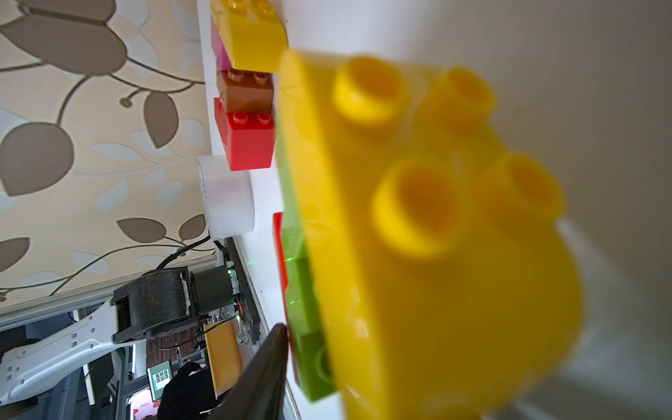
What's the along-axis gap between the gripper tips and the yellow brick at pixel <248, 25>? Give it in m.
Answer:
Roughly 0.095 m.
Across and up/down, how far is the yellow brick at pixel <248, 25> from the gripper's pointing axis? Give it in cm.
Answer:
5.3 cm left / 11.3 cm up.
